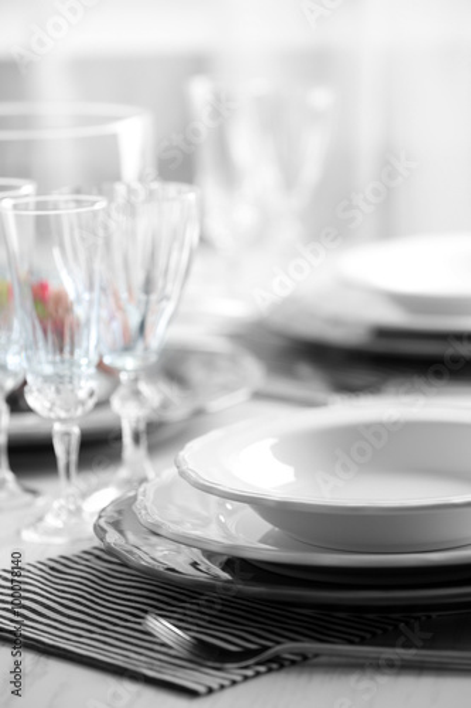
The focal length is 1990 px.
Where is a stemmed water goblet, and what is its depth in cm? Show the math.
Pixel: (142, 303)
Edge pixels: (116, 493), (156, 181)
Size in pixels = √((156 - 116)² + (493 - 181)²) = 315 px
Physical size ≈ 16.9 cm
Distance from the camera = focal length × physical size / size in pixels = 1990 × 16.9 / 315 = 106.8 cm
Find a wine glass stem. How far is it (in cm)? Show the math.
Pixel: (67, 460)
Edge pixels: (64, 424), (71, 510)
Size in pixels = √((71 - 64)² + (510 - 424)²) = 86 px
Physical size ≈ 4.5 cm
Distance from the camera = focal length × physical size / size in pixels = 1990 × 4.5 / 86 = 104.1 cm
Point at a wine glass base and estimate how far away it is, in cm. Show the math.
Pixel: (61, 526)
Edge pixels: (21, 533), (94, 520)
Size in pixels = √((94 - 21)² + (533 - 520)²) = 74 px
Physical size ≈ 3.8 cm
Distance from the camera = focal length × physical size / size in pixels = 1990 × 3.8 / 74 = 102.2 cm
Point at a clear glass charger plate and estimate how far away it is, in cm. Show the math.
Pixel: (173, 378)
Edge pixels: (9, 438), (258, 361)
Size in pixels = √((258 - 9)² + (438 - 361)²) = 261 px
Physical size ≈ 16.4 cm
Distance from the camera = focal length × physical size / size in pixels = 1990 × 16.4 / 261 = 125.0 cm
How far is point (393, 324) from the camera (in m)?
1.285
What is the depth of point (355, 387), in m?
1.240
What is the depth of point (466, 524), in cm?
89.8
